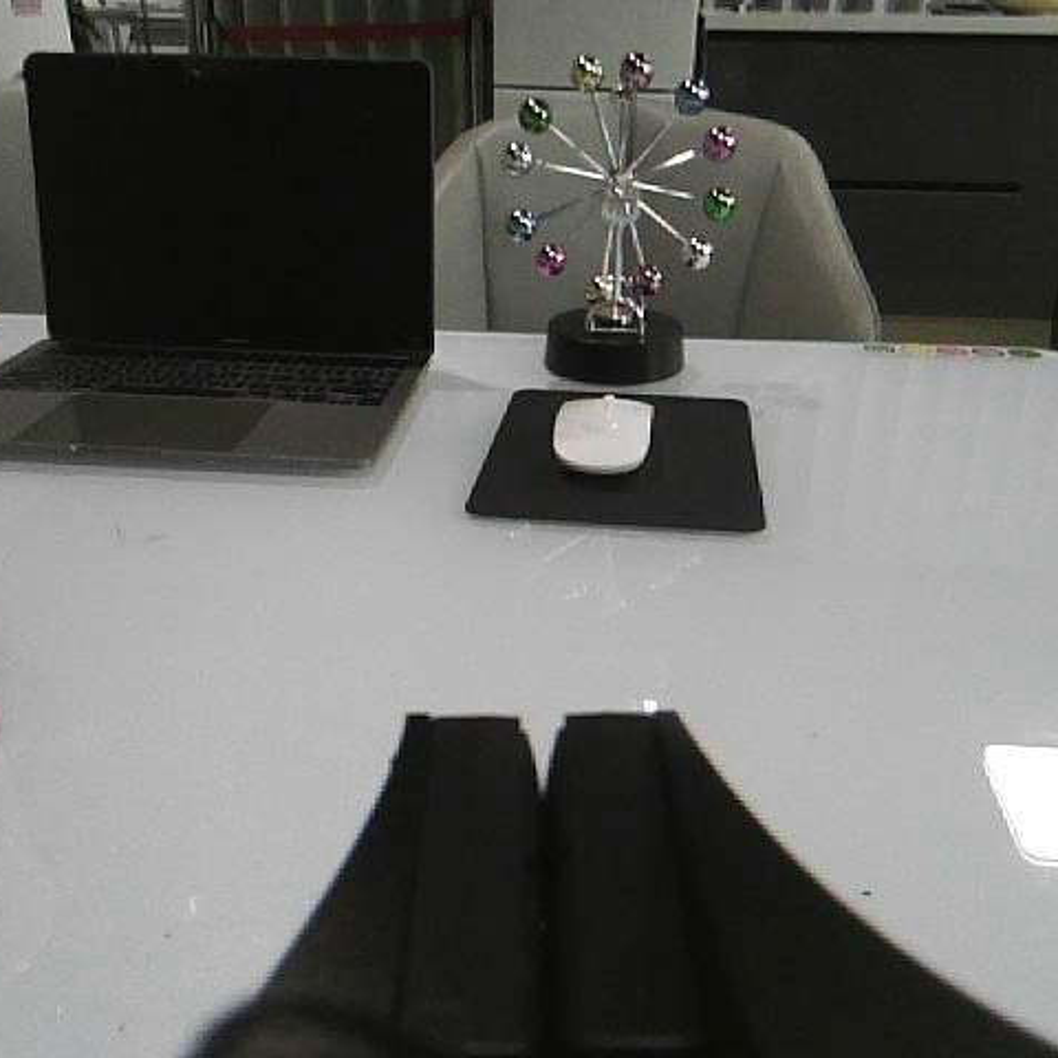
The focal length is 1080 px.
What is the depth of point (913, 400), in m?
0.737
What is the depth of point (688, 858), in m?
0.086
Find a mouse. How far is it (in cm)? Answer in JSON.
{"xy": [600, 430], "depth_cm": 64.0}
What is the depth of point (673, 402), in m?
0.746
